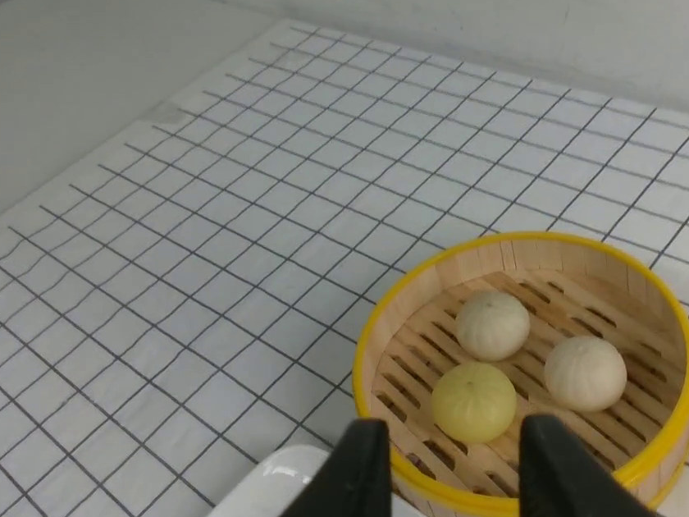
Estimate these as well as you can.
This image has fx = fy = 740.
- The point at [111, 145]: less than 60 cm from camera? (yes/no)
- No
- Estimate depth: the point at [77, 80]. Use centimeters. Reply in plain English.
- The z-distance from the camera to the point at [77, 80] is 114.8 cm.
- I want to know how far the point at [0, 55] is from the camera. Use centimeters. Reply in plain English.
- The z-distance from the camera to the point at [0, 55] is 130.1 cm.
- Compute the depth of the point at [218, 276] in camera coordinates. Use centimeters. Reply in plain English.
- In this image, the depth of the point at [218, 276] is roughly 72.6 cm.
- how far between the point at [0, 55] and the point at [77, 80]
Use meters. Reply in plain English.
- The distance from the point at [0, 55] to the point at [77, 80] is 0.243 m.
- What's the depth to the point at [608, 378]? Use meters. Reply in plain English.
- Looking through the camera, the point at [608, 378] is about 0.459 m away.
